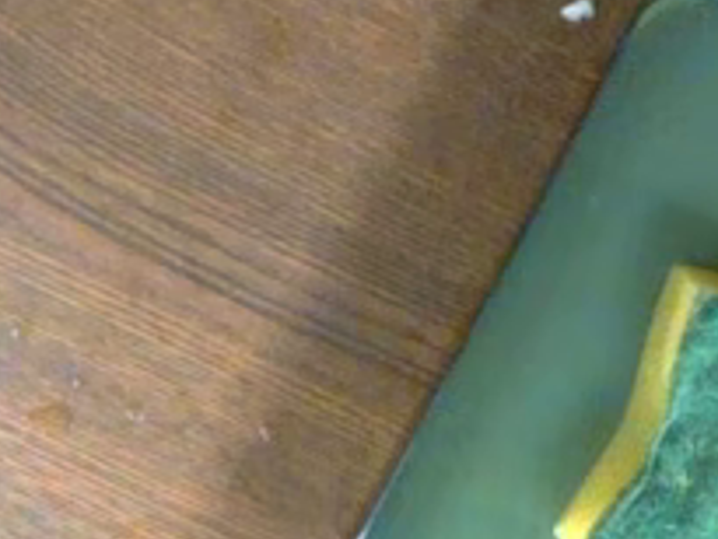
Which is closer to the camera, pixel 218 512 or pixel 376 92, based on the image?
pixel 376 92

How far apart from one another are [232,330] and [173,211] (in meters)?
0.040

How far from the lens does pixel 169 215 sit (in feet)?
1.127

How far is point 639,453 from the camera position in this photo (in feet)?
1.087

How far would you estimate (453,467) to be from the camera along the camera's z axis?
0.355 m

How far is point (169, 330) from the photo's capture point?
0.351 meters

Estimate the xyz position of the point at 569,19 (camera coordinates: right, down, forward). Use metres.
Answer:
(0.063, -0.074, 0.328)

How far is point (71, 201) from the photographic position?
1.127ft

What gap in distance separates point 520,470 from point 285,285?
0.302 feet

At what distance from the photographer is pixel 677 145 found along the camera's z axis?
0.333 metres

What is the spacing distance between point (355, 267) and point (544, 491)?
91mm

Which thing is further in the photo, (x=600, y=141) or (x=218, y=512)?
(x=218, y=512)

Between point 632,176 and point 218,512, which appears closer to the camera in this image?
point 632,176

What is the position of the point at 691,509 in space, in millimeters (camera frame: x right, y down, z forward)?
(97, 69, 328)

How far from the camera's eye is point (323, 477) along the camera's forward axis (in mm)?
359

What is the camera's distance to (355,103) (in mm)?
335

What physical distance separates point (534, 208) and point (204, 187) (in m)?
0.098

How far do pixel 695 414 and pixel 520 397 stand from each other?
54 millimetres

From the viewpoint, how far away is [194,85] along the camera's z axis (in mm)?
336

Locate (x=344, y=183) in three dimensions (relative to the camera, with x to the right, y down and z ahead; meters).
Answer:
(-0.003, -0.026, 0.340)

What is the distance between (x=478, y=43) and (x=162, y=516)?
0.566 feet
